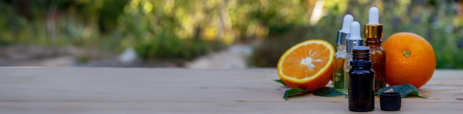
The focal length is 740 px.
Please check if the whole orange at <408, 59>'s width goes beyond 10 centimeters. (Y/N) N
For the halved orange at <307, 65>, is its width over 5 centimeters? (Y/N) Y
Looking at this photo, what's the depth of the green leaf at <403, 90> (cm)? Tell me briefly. Depth: 90.5 centimeters.
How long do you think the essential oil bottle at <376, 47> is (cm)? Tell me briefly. 10.1 centimeters or so.
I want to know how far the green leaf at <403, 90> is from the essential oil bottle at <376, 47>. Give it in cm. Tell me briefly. Around 6.4 centimeters.
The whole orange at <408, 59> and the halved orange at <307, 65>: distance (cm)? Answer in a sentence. They're about 13.0 centimeters apart.
